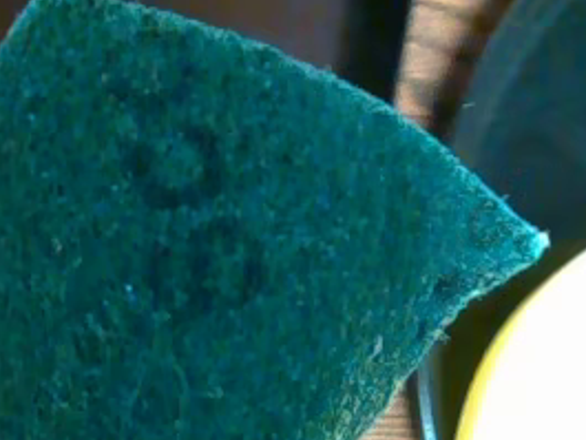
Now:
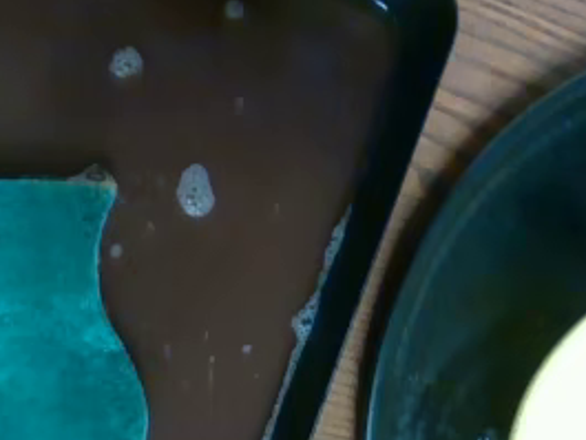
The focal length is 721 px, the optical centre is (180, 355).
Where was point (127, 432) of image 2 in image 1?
out of view
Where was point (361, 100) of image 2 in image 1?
[326, 6]
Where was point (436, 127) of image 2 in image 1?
[421, 24]
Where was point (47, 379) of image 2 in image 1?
hidden
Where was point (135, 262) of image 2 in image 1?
hidden
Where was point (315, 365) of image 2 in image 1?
hidden
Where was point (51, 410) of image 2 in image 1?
out of view
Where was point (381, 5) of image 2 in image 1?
out of view
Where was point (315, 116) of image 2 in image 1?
[273, 35]
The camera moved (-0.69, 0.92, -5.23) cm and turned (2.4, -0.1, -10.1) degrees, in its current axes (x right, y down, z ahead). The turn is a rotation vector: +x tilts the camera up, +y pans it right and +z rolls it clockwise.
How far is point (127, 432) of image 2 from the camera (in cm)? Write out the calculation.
In image 1: out of view, so can't triangulate
Estimated depth ≈ 28.8 cm
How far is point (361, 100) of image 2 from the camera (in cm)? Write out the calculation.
In image 1: (326, 6)
Lens distortion: small
With the camera's turn undone = (326, 6) rotated by (-2.4, 0.1, 10.1) degrees = (380, 73)
Shift in y = 73 - 100 = -27 px
Pixels from centre = 73 - 355 = -282 px
Depth = (focal length * move down - pixels from centre * move ahead) / shift = (721 * 0.92 - (-282) * (-5.23)) / (-27) = (663.32 - 1474.86) / (-27) = -811.54 / (-27) = 30.1 cm
